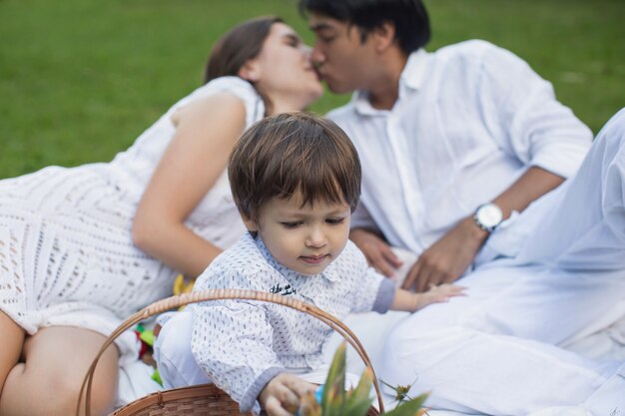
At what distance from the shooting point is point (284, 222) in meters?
2.23

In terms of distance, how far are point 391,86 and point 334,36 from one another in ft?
1.15

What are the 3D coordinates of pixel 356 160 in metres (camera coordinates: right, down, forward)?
(0.12, -0.13, 2.29)

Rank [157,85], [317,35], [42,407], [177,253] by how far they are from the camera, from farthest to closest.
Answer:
[157,85], [317,35], [177,253], [42,407]

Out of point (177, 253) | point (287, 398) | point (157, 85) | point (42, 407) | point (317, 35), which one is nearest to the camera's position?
point (287, 398)

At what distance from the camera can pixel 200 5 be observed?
13578 mm

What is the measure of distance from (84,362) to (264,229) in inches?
34.2

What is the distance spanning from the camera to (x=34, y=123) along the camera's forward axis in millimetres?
6777

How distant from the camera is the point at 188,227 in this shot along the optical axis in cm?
319

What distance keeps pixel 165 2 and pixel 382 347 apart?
38.8ft

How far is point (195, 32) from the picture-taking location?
431 inches

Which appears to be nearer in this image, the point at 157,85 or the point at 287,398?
the point at 287,398

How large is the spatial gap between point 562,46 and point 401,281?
6880 millimetres

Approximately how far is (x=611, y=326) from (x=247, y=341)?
1.55m

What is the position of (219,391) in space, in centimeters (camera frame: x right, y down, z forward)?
(-26, 51, 234)

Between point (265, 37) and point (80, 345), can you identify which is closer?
point (80, 345)

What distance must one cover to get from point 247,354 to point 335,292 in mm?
477

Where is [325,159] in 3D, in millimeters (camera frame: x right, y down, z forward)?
(35, -127, 2184)

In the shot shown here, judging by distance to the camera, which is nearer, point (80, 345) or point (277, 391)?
point (277, 391)

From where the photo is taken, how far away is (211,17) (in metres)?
12.2

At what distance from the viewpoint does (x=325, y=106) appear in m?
7.32

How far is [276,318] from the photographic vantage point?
2316mm

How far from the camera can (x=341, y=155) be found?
7.27 feet
